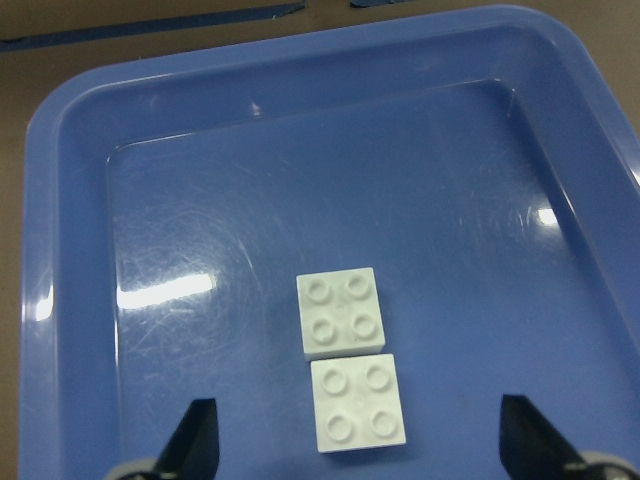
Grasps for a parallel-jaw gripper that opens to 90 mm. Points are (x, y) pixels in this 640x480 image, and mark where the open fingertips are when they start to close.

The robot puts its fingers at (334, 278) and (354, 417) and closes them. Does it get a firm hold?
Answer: No

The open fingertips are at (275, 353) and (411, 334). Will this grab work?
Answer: Yes

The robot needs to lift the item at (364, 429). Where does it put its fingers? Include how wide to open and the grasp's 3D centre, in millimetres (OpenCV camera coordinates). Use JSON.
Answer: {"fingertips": [[280, 369], [412, 348]], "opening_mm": 55, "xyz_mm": [9, 50, 189]}

